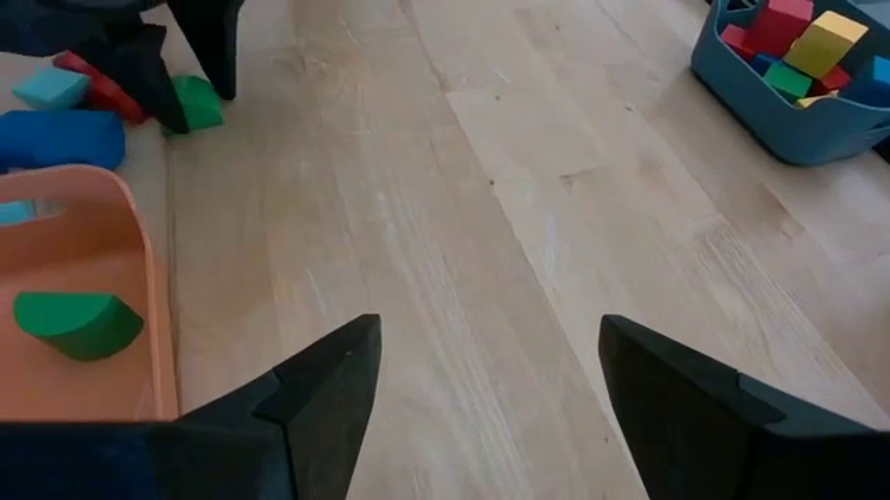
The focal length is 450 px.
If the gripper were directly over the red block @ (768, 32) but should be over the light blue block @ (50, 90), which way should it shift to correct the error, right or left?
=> left
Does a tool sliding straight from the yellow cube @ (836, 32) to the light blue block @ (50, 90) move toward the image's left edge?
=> yes
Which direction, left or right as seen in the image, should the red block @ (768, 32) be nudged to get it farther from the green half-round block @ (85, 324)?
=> right
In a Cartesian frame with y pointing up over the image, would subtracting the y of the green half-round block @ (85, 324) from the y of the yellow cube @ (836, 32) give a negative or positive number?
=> positive
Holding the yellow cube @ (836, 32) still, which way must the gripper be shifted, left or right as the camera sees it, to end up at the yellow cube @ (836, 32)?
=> right
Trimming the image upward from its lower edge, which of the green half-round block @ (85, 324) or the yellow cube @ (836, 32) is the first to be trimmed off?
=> the green half-round block
